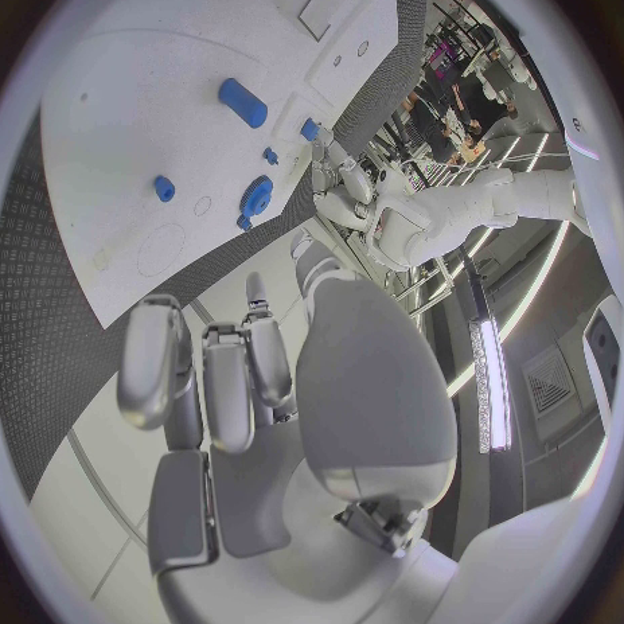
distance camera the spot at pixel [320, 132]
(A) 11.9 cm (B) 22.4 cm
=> (B) 22.4 cm
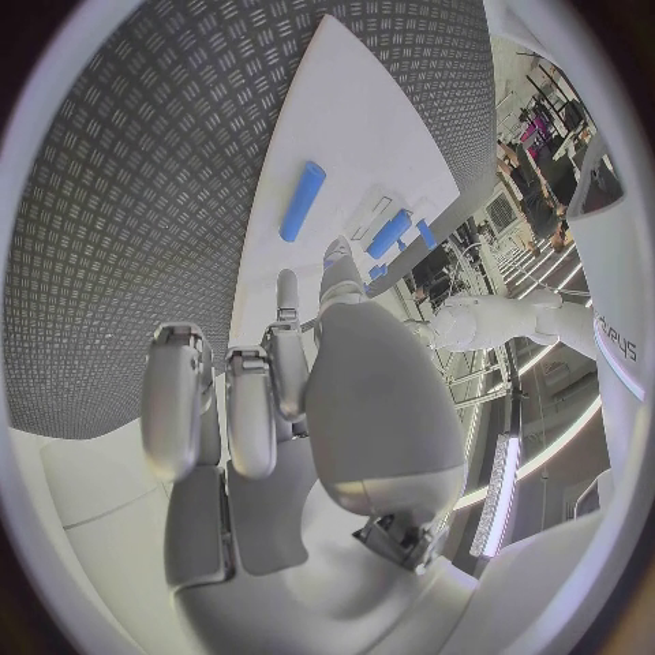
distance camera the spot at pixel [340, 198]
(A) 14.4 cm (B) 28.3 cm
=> (A) 14.4 cm
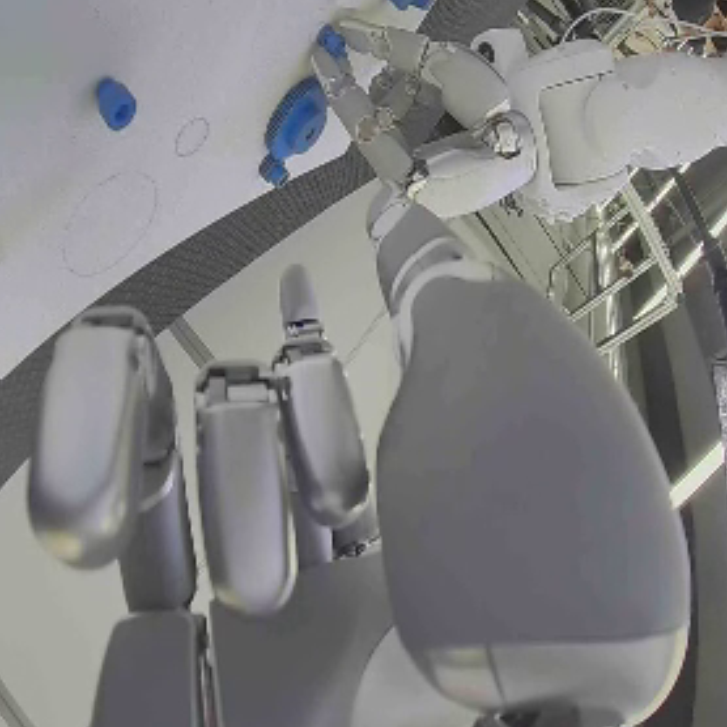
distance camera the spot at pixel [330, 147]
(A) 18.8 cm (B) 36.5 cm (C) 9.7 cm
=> (B) 36.5 cm
